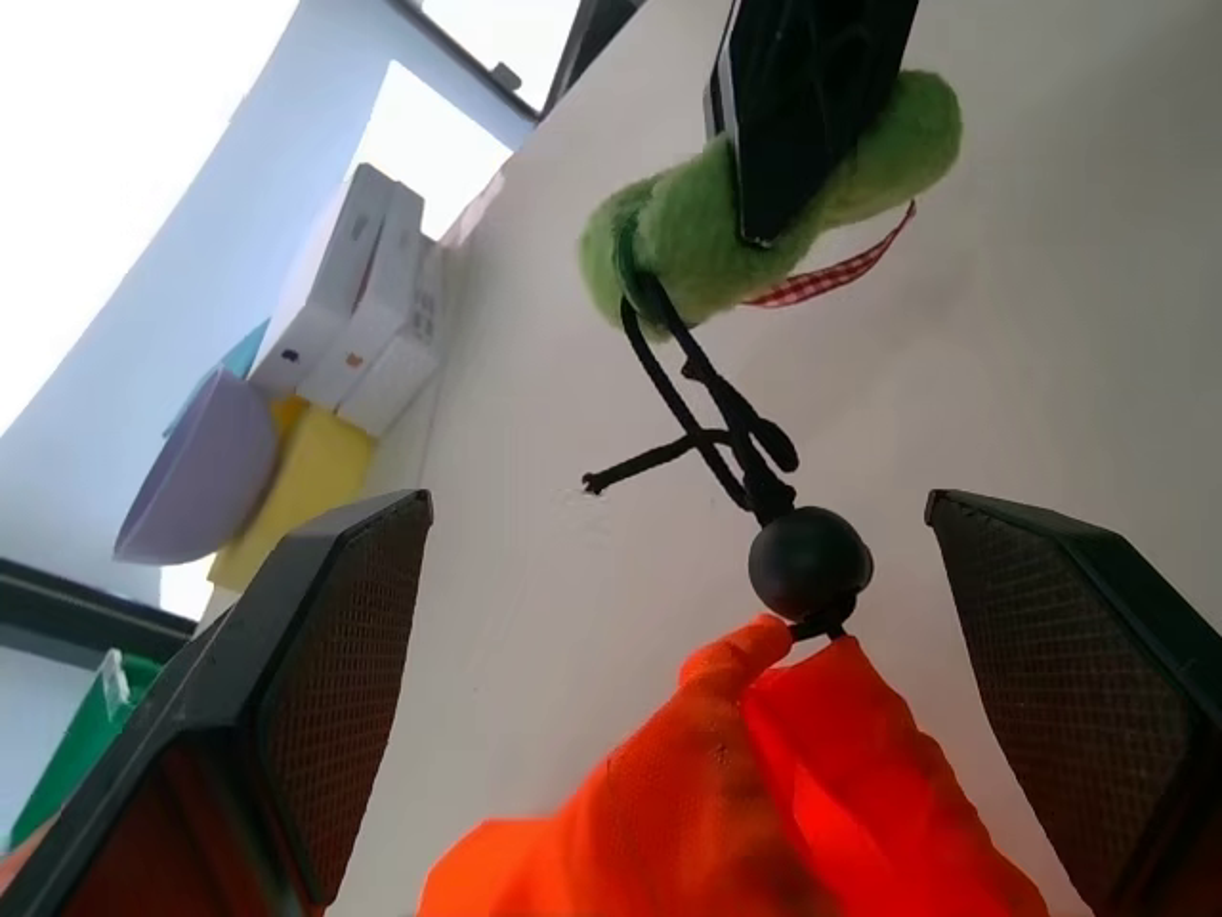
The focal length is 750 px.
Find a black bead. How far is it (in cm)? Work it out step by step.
Position in the image: (808, 564)
Endpoints: (771, 611), (844, 520)
Apparent span = √((844 − 771)² + (611 − 520)²) = 117 px
True span ≈ 1.9 cm
Distance = focal length × true span / apparent span = 750 × 1.9 / 117 = 12.2 cm
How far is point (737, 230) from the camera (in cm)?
13.1
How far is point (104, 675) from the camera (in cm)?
45.2
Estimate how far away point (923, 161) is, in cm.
13.4
